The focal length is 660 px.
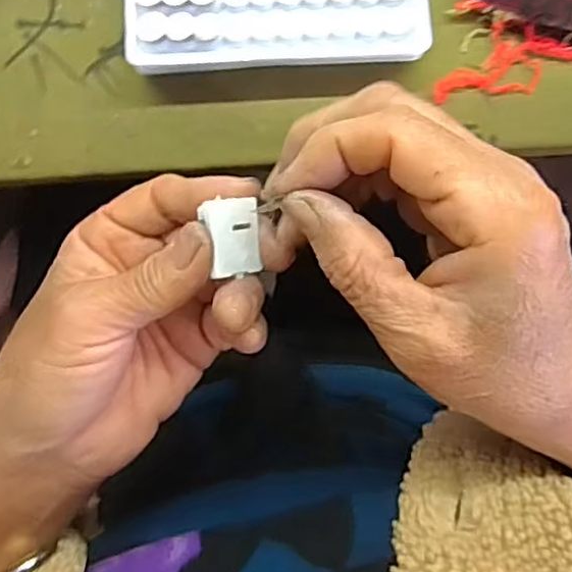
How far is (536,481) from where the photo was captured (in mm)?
233

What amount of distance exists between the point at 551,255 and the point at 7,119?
237 millimetres

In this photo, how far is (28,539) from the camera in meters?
0.280

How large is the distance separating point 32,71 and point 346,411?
228 mm

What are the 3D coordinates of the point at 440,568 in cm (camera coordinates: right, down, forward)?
(4.7, 8.3, 21.6)

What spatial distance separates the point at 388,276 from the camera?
19.1cm

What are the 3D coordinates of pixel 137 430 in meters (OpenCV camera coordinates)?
(-0.056, 0.052, 0.265)

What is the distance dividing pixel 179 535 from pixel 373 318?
0.473 ft

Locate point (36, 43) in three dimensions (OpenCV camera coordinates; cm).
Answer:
(-11.5, -11.2, 29.4)

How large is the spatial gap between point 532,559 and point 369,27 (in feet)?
0.678

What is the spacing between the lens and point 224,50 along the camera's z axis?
27.5 cm

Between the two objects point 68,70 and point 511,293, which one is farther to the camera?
point 68,70

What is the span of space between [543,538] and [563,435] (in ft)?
0.102

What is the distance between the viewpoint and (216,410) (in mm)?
376

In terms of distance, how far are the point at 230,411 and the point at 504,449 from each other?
165 millimetres

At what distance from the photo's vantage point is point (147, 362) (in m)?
0.268

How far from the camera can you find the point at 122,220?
259 millimetres

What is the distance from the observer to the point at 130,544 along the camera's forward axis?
29.6 centimetres

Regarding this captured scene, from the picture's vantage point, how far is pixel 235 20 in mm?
272
